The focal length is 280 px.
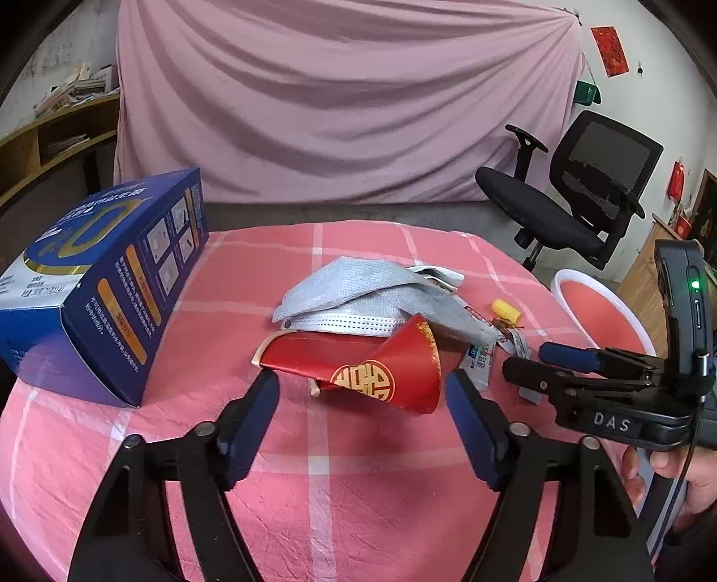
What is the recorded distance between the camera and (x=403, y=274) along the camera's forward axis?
149 mm

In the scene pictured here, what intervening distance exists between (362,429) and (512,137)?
119.5 cm

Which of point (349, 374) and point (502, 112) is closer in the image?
point (349, 374)

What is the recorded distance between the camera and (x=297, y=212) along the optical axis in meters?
1.068

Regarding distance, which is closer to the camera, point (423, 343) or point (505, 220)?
point (423, 343)

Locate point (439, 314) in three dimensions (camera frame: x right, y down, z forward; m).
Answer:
(0.045, 0.007, 0.153)

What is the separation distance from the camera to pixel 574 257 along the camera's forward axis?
4.826 ft

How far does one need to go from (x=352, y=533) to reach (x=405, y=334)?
0.096m

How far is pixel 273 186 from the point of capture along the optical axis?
2.904ft

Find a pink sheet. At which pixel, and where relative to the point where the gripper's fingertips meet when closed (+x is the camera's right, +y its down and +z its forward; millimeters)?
[340, 98], offset (-63, -709, 597)

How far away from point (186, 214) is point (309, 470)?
0.196 m

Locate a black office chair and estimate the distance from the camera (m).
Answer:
[578,201], 0.793 m

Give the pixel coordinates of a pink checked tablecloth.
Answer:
(340, 470)

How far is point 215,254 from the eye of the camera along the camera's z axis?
0.224m

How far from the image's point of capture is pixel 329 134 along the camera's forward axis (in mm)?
806

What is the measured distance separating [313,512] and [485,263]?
321mm

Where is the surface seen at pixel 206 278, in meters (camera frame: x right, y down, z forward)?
(-0.122, -0.019, 0.195)

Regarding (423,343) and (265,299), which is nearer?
(423,343)

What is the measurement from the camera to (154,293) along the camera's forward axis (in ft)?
0.438

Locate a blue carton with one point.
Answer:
(94, 286)

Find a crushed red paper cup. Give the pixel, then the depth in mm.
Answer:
(381, 367), 111 mm

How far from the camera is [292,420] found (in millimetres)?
125
